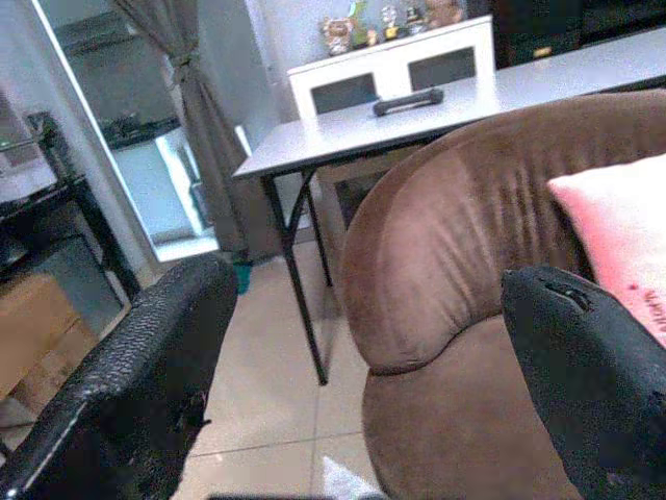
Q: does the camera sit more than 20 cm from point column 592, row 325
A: no
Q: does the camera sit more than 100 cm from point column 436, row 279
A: no
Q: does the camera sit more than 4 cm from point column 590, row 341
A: yes
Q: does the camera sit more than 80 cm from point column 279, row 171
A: yes
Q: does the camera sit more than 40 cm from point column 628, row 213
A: yes
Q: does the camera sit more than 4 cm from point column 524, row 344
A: yes
